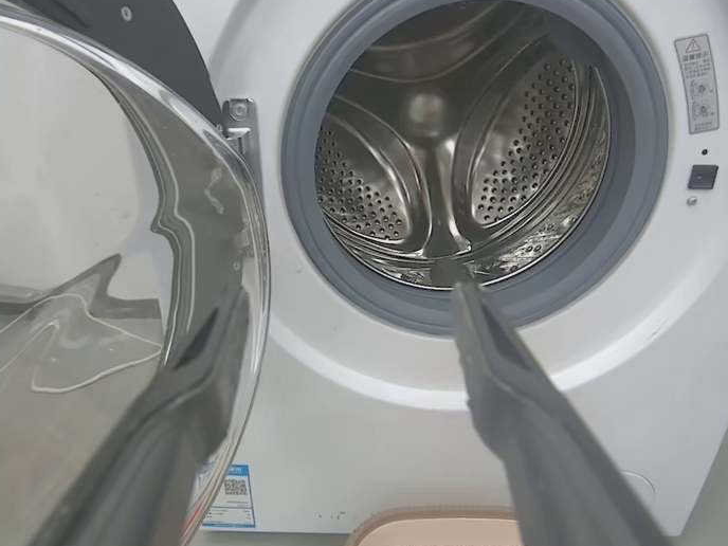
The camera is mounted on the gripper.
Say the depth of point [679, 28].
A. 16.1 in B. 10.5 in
A
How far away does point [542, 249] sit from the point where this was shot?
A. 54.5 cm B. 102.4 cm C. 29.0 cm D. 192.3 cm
A
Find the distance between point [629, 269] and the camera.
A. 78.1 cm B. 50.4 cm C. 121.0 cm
B
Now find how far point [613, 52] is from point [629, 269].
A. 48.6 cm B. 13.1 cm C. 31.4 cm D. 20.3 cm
D
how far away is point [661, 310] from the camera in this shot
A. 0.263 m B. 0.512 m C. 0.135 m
B
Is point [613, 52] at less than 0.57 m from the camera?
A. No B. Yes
B
